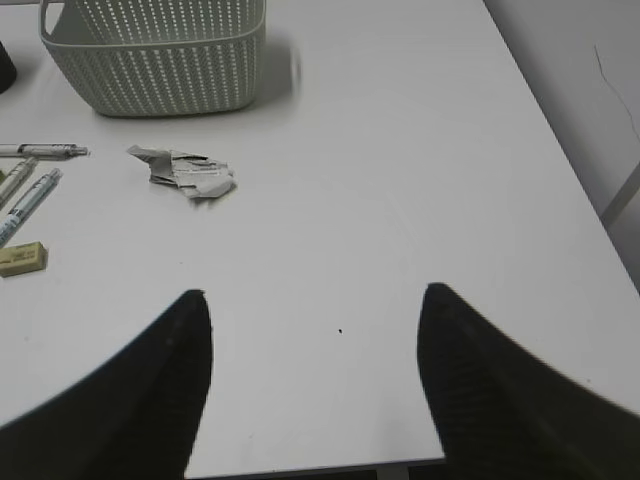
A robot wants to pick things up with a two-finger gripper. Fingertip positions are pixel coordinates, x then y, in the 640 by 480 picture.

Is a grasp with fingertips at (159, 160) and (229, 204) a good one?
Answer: No

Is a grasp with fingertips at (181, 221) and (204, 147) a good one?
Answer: Yes

